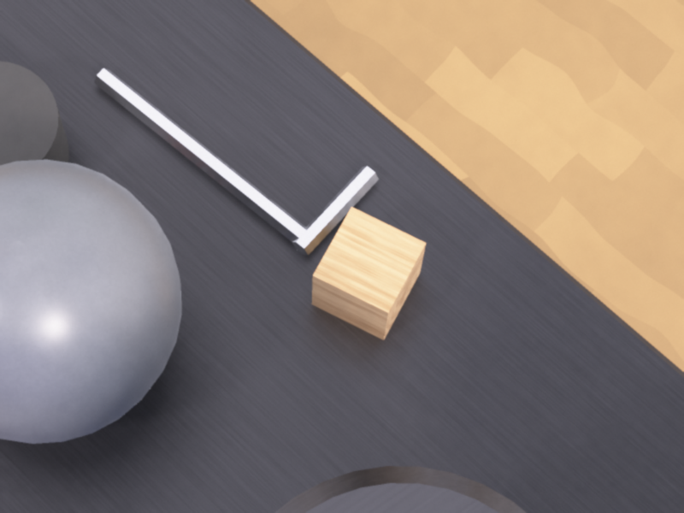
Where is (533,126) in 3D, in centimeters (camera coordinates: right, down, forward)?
(17.2, -11.7, 144.1)

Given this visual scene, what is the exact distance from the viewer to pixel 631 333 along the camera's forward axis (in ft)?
1.36

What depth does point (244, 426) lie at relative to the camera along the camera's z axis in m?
0.40

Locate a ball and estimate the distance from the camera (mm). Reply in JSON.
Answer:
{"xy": [79, 301], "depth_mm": 348}

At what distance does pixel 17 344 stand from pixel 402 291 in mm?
101

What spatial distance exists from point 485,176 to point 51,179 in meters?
1.08

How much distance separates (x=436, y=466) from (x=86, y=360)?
9.8cm

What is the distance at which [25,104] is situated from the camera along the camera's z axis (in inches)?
16.18

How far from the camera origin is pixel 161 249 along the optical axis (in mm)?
370

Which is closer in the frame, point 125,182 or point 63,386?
point 63,386

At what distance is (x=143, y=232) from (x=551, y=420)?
0.381 feet

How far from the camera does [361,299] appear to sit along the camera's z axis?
15.54 inches

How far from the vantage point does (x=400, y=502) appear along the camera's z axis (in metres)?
0.27

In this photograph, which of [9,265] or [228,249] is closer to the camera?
[9,265]

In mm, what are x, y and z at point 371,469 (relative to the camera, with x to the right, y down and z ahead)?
(5, 37, 279)

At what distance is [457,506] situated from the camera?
0.27 meters

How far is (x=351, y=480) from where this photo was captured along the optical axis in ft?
0.91

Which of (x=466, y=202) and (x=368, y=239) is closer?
(x=368, y=239)
